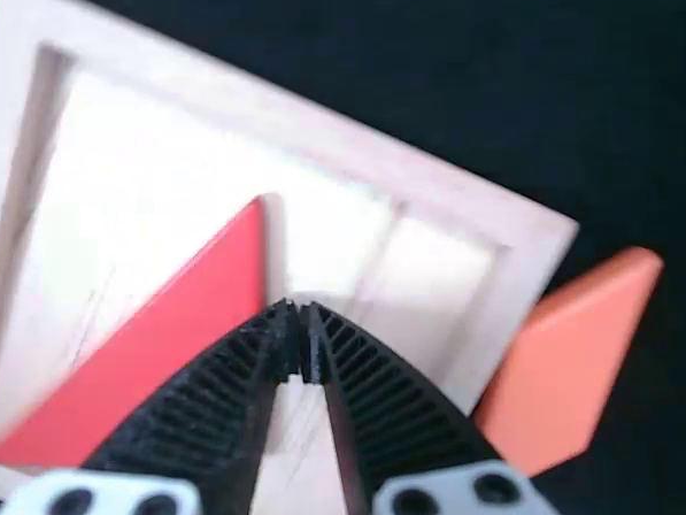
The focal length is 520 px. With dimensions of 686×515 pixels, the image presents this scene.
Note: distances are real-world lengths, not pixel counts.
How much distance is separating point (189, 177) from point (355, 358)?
0.185 ft

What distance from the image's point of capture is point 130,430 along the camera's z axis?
0.089m

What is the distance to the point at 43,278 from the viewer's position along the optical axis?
4.98 inches

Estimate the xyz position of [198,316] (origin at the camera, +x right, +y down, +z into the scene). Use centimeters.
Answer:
(-3.6, 1.5, 12.9)

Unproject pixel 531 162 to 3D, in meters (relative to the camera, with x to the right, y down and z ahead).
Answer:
(0.044, -0.022, 0.122)

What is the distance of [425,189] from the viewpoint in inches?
4.68

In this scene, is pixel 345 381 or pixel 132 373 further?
pixel 132 373

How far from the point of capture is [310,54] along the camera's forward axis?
0.382 ft

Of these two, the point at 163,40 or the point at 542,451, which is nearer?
the point at 163,40

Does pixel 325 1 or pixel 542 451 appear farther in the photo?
pixel 542 451

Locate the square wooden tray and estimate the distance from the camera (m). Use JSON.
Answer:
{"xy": [315, 137], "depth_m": 0.116}

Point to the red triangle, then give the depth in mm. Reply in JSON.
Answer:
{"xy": [154, 339], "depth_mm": 130}

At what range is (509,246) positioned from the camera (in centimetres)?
12.3

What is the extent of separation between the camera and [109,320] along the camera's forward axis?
0.130m

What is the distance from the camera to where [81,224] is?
0.404 feet

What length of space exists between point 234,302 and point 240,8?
0.067 meters

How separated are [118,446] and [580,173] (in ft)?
0.366

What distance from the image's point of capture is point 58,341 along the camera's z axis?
13.2 centimetres
